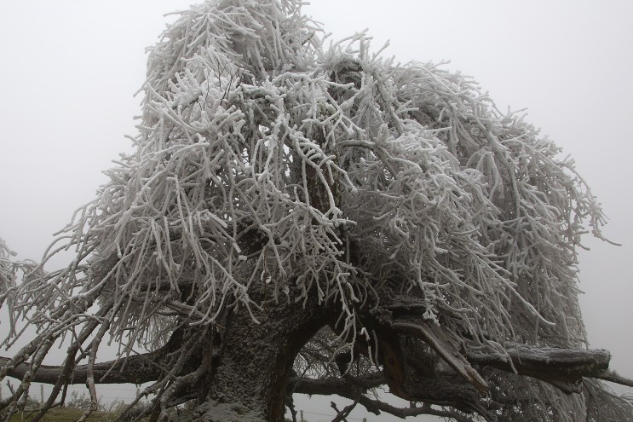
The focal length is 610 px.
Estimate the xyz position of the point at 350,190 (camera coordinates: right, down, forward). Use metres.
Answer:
(0.32, -0.20, 6.14)

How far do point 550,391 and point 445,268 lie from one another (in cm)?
274

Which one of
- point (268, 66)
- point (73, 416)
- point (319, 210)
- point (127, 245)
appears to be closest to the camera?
point (127, 245)

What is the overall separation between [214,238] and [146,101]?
1.53m

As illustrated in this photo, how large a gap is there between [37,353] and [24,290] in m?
0.91

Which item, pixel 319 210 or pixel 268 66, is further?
pixel 268 66

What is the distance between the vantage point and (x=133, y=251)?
450 centimetres

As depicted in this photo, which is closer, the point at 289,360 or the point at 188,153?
the point at 188,153

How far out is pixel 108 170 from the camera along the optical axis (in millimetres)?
4773

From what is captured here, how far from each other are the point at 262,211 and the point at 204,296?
0.97 metres

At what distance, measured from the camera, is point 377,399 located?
29.9 ft

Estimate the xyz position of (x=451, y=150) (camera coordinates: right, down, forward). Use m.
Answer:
(1.46, -0.65, 6.94)

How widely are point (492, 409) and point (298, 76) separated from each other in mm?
4642

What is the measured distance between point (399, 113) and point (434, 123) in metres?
0.70

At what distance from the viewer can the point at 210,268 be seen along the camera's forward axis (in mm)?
4584

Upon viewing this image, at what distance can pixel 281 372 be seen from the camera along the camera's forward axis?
6398mm

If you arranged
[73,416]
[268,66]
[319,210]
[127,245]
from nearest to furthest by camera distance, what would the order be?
[127,245] < [319,210] < [268,66] < [73,416]

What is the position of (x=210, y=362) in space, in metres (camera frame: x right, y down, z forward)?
(-1.09, 1.56, 6.19)

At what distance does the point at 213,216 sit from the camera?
4602mm

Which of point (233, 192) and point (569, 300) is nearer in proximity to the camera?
point (233, 192)

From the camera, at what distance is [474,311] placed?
5.78m

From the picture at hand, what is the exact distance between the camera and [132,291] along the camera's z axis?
4.60 metres

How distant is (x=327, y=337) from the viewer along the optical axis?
29.7 ft
